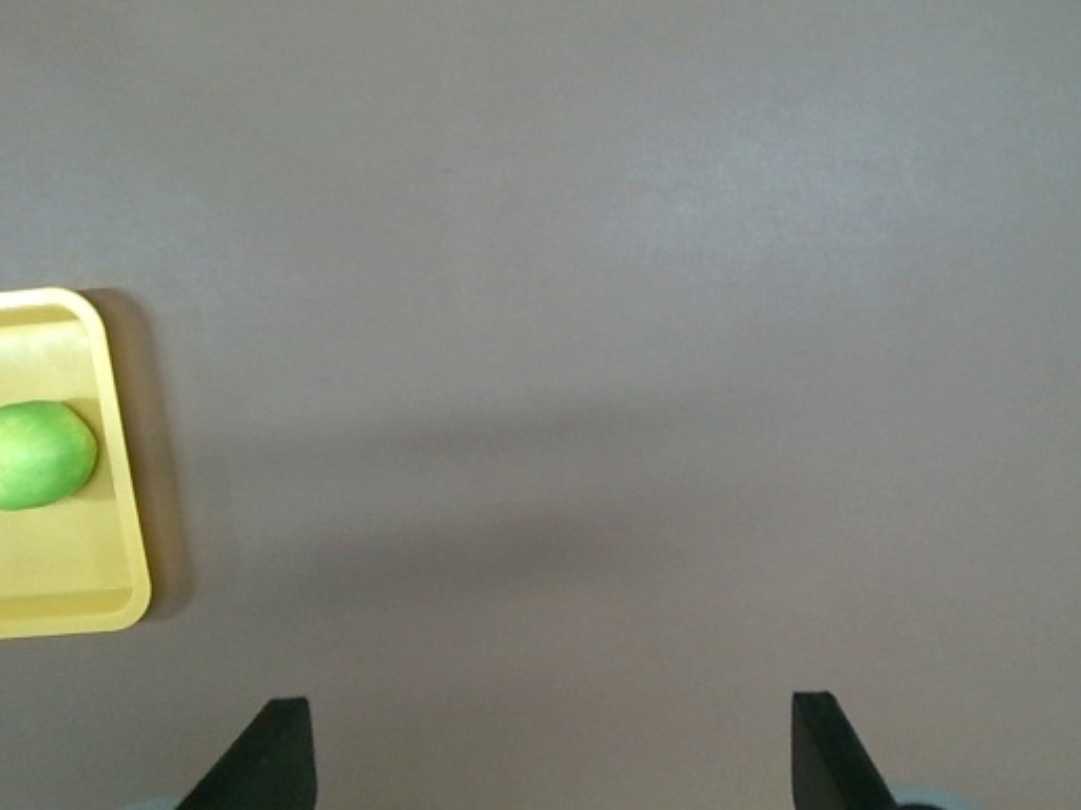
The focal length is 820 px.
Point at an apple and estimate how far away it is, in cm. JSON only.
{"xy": [26, 453], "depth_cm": 56.4}
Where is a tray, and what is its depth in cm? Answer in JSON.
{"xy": [55, 606], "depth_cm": 64.2}
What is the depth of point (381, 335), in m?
0.602
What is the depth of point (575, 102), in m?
0.566
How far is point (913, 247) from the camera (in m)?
0.566
